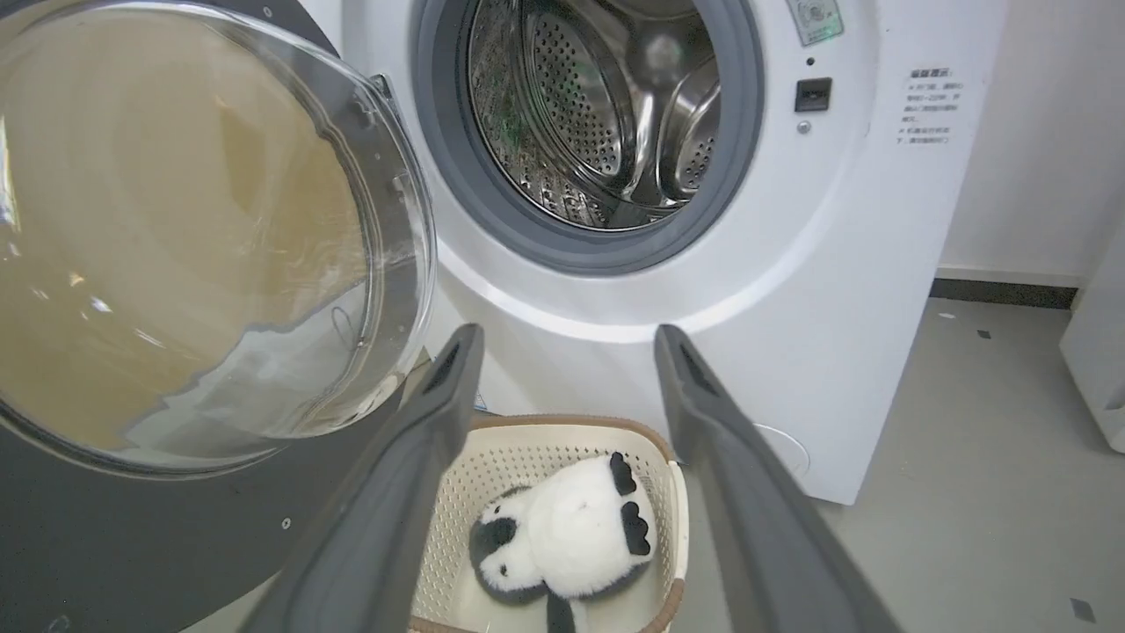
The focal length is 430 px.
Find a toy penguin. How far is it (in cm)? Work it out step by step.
Position in the image: (564, 533)
Opposite edges: (490, 595), (647, 493)
Span in the image = √((647 - 490)² + (595 - 493)²) = 187 px
True span ≈ 21.0 cm
Distance from the camera = focal length × true span / span in the image = 430 × 21.0 / 187 = 48.3 cm
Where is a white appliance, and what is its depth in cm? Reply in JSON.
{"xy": [775, 258], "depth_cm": 38.0}
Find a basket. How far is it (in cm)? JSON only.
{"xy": [517, 447], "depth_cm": 56.2}
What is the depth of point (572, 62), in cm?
72.7
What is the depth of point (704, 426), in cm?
7.8
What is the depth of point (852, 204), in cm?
31.4
